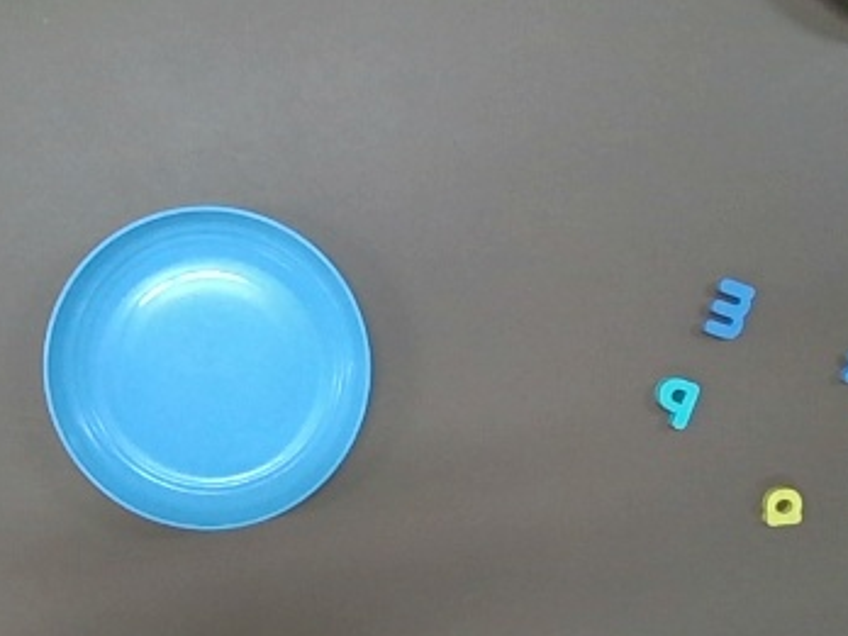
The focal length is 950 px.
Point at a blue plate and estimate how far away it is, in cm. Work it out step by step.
Pixel: (208, 361)
Opposite edges: (45, 369), (369, 369)
Apparent size = 369 - 45 = 324 px
Actual size ~ 19.6 cm
Depth = focal length * actual size / apparent size = 950 * 19.6 / 324 = 57.5 cm
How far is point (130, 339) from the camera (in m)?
0.58
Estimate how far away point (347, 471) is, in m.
0.61
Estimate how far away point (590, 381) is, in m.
0.61
